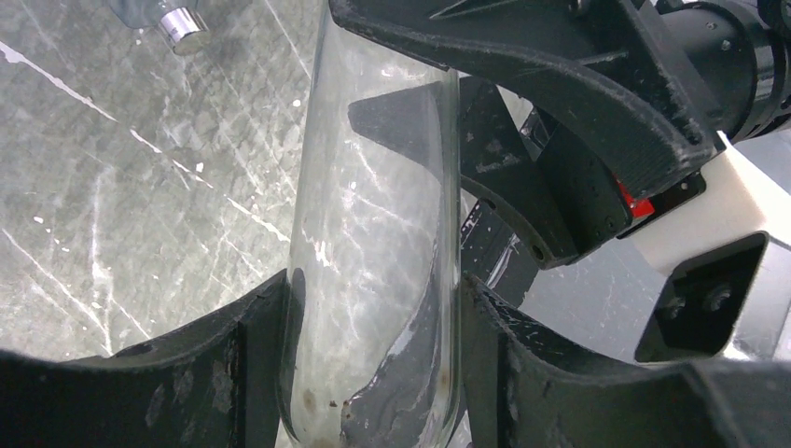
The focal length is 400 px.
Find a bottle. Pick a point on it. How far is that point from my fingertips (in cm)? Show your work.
Where the fingertips would meet: pixel (377, 274), depth ≈ 14.9 cm
Bottle: pixel (369, 366), depth ≈ 12.7 cm
Ahead = object depth - fingertip depth = 12.7 - 14.9 = -2.2 cm
Right of the fingertips ≈ -0.2 cm
Down from the fingertips ≈ 2.7 cm
Distance = sqrt(ahead^2 + right^2 + down^2) = sqrt((-2.2)^2 + (-0.2)^2 + 2.7^2) = 3.5 cm
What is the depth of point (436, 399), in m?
0.130
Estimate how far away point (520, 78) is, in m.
0.116
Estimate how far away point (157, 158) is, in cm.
35.8
